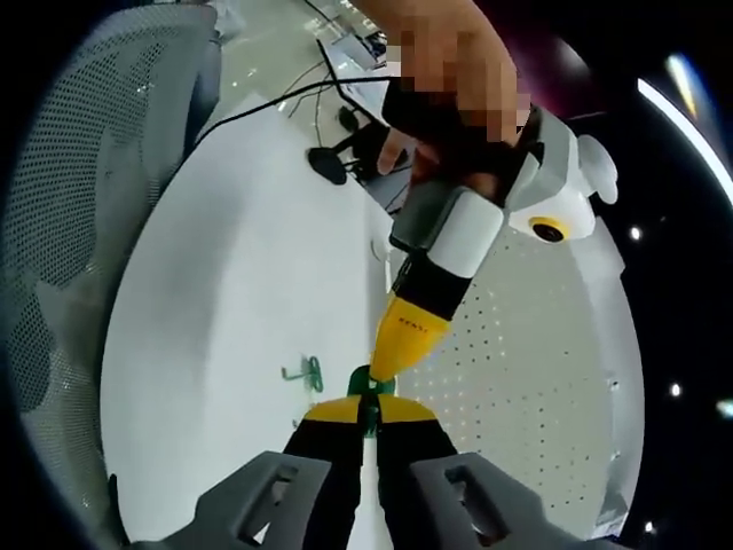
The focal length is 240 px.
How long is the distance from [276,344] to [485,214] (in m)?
0.242

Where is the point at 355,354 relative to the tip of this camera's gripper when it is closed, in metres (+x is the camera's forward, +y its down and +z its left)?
(0.231, 0.053, 0.034)

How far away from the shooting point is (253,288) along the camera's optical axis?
24.3 centimetres

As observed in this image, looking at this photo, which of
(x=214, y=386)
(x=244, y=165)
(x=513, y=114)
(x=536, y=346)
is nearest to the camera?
(x=513, y=114)

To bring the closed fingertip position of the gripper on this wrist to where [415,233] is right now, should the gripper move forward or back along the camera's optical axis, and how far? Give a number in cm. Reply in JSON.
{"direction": "back", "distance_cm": 3.1}

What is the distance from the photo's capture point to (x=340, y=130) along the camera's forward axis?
2306mm

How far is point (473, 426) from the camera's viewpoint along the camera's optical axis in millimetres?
306

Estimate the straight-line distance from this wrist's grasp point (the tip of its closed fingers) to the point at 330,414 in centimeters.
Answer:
5.0

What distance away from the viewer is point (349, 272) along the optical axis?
41.0 cm

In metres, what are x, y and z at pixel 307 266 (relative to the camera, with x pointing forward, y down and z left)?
(0.326, -0.023, 0.086)

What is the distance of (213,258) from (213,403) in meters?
0.142

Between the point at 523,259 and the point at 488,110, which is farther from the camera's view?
the point at 523,259

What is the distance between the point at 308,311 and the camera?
0.999ft

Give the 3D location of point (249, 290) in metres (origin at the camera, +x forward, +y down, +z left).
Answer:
(0.237, 0.008, 0.130)

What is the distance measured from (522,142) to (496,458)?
0.399 metres

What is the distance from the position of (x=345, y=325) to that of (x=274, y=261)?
0.474ft

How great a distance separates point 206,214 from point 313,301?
6.93 inches

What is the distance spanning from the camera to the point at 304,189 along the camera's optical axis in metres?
0.364

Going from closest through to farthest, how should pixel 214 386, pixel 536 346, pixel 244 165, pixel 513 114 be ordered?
1. pixel 513 114
2. pixel 214 386
3. pixel 244 165
4. pixel 536 346

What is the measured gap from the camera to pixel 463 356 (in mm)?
365

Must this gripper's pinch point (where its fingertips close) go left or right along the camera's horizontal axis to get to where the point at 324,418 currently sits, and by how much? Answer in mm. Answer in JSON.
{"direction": "left", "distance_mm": 29}

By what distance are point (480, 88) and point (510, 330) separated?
1.148 ft

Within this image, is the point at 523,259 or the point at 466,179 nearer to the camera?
the point at 466,179

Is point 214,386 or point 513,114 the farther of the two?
point 214,386

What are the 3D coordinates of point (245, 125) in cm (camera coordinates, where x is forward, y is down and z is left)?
(27.7, -24.3, 19.1)

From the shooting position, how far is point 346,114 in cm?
256.0

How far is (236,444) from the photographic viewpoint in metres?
0.164
